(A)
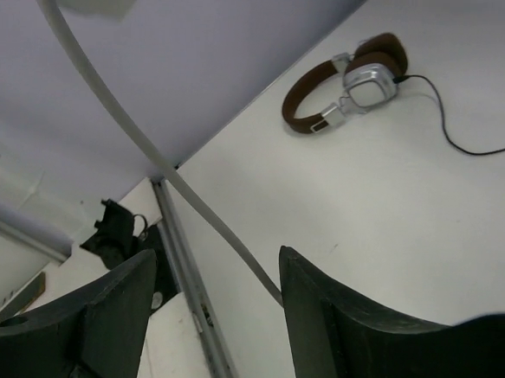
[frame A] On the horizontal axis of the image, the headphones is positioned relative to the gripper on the right.
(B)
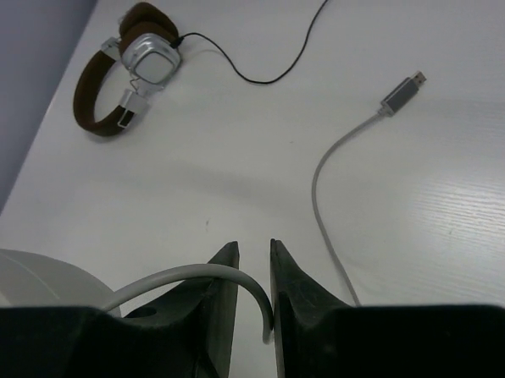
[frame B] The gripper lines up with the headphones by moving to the left.
